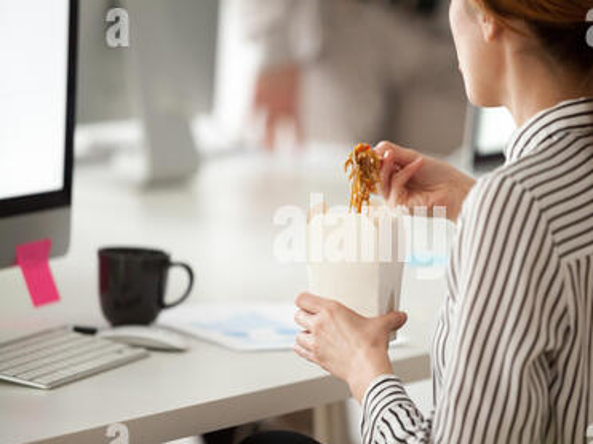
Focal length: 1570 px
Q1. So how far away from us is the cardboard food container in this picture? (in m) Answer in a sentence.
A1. The cardboard food container lies at roughly 1.58 m from the camera.

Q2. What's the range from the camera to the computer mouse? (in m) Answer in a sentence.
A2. In this image, the depth of the computer mouse is roughly 1.75 m.

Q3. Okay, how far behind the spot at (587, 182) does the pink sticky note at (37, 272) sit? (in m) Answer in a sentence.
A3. The range offset of the pink sticky note at (37, 272) beyond the spot at (587, 182) is 0.47 m.

